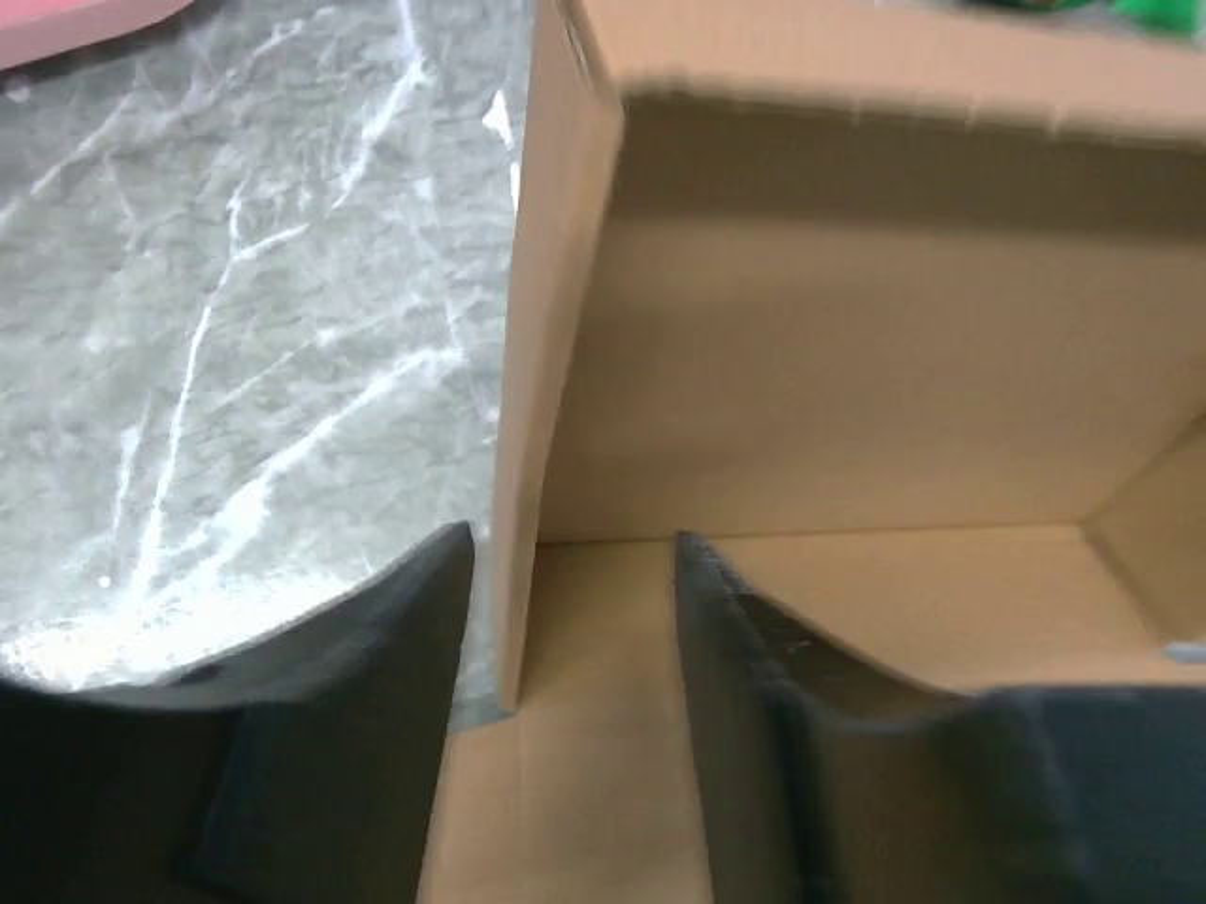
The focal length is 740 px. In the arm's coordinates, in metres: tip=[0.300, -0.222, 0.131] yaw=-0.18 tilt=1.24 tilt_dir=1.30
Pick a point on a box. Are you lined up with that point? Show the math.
Box: pixel (856, 315)
Where the gripper would land if it went straight down: (501, 616)
Error right in the picture: about 0.075 m
Error up in the picture: about 0.067 m
Picture right, in the arm's axes = (cos(yaw), sin(yaw)) = (cos(-0.18), sin(-0.18)) = (0.984, -0.179)
Picture up, in the arm's axes = (-sin(yaw), cos(yaw)) = (0.179, 0.984)
Move = error right * picture right + error up * picture up = 0.075 * (0.984, -0.179) + 0.067 * (0.179, 0.984) = (0.086, 0.053) m
Target = tip + move = (0.300, -0.222) + (0.086, 0.053) = (0.386, -0.169) m
Length of the move = sqrt(0.086^2 + 0.053^2) = 0.101 m
Lined up (within 0.02 m)? 0.101 >= 0.02, so no
